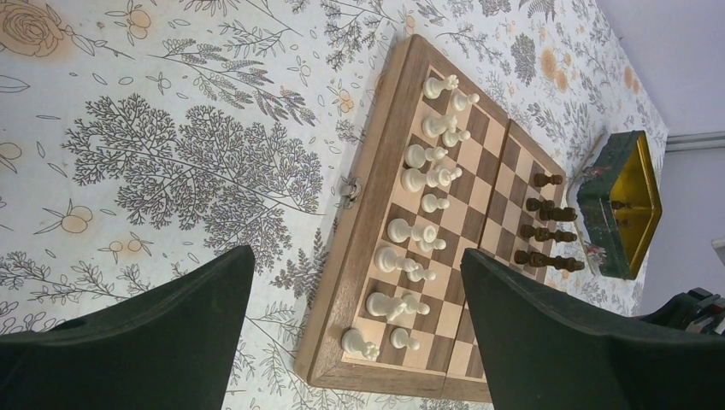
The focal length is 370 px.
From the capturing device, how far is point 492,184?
36.9cm

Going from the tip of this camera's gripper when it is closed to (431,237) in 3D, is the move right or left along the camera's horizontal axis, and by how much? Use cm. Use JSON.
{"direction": "right", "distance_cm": 5.1}

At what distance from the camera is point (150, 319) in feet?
0.255

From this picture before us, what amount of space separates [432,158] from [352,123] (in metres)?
0.071

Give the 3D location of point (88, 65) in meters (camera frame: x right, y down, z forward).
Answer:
(-0.148, -0.077, 0.194)

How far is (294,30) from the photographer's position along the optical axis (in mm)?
265

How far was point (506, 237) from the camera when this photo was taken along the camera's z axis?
0.388 meters

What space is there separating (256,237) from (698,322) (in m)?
0.319

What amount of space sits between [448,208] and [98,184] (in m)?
0.258

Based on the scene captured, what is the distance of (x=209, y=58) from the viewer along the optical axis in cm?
23.1

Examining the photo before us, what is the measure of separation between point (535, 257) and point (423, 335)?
0.176 metres

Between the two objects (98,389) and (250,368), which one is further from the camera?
(250,368)

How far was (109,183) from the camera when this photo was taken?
20.1cm

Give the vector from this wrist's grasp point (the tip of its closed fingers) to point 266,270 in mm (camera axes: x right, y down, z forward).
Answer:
(-66, 24, 108)

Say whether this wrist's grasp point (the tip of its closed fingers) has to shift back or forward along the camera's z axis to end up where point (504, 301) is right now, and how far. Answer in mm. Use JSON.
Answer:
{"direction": "back", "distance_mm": 45}

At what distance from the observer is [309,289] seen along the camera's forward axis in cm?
27.8

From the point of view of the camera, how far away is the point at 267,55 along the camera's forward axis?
0.253 metres

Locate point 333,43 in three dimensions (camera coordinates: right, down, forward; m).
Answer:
(-0.024, -0.129, 0.285)

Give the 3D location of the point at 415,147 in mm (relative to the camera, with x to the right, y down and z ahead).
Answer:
(42, -50, 298)

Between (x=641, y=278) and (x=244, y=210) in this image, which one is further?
(x=641, y=278)

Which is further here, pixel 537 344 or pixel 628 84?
pixel 628 84

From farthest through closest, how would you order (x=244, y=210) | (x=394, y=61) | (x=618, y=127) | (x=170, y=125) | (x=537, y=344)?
(x=618, y=127), (x=394, y=61), (x=244, y=210), (x=170, y=125), (x=537, y=344)

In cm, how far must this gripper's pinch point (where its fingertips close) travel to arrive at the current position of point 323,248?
13.9

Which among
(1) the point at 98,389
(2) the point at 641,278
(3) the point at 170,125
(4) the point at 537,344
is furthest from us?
(2) the point at 641,278

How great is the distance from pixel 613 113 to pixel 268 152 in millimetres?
623

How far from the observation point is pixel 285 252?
26.5 cm

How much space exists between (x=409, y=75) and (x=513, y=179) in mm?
172
